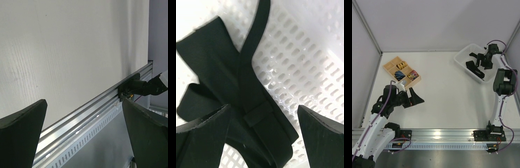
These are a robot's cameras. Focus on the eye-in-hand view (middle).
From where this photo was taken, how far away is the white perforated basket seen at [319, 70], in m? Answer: 0.15 metres.
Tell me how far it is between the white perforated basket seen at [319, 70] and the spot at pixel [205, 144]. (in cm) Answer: 13 centimetres.
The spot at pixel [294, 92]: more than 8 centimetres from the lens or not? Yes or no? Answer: Yes.
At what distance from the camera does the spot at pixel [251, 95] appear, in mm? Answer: 157 millimetres.
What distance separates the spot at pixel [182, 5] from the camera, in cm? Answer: 16 centimetres.
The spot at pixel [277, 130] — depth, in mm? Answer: 160 millimetres.
